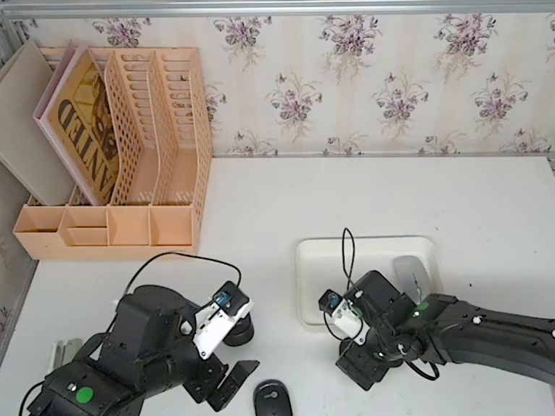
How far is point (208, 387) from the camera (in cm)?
64.2
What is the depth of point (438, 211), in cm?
113.1
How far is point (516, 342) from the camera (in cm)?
54.1
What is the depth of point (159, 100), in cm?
107.4
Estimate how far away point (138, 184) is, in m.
1.178
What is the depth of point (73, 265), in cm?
104.3
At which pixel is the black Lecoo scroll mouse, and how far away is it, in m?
(273, 400), 0.852 m
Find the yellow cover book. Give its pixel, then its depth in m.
(79, 117), 0.966 m
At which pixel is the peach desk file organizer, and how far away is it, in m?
(108, 151), 1.066 m
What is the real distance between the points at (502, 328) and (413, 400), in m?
0.357
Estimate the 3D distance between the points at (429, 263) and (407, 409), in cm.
29.4
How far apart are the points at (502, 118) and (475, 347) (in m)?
0.765
